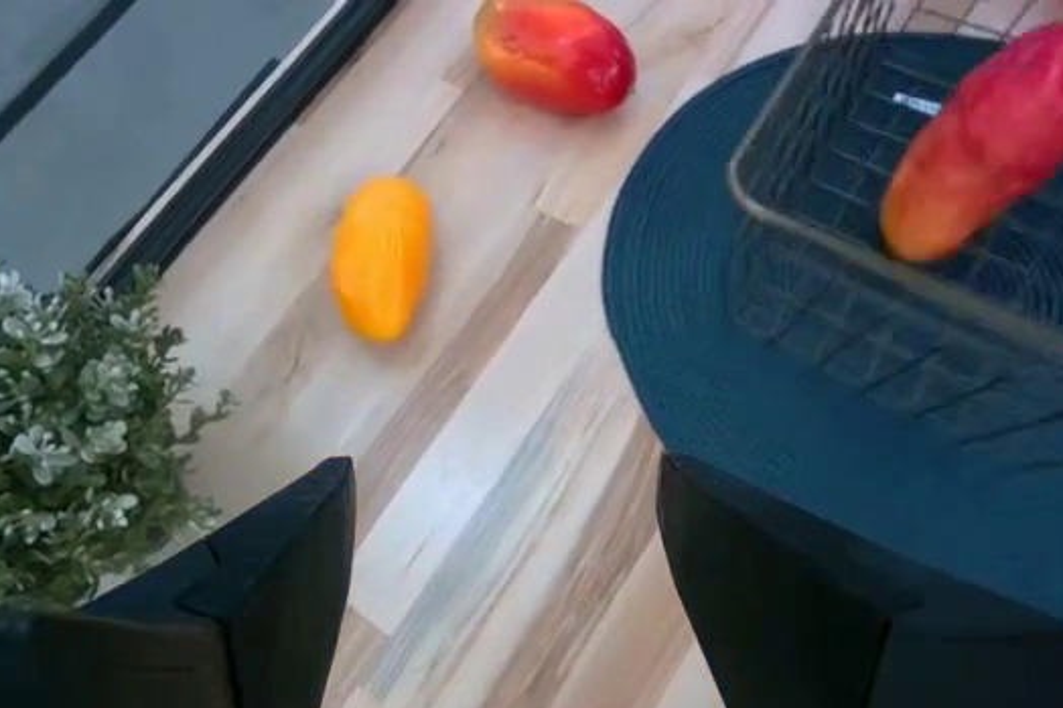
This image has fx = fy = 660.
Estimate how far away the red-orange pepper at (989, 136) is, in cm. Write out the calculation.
True size ≈ 6.1 cm
Endpoints: (954, 94), (1033, 189)
Size in the image = sqrt((1033 - 954)^2 + (189 - 94)^2) = 124 px
Distance from the camera = focal length * true size / size in the image = 660 * 6.1 / 124 = 32.5 cm
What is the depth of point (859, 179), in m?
0.415
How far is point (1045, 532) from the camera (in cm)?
33.4
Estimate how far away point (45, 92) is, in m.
1.718
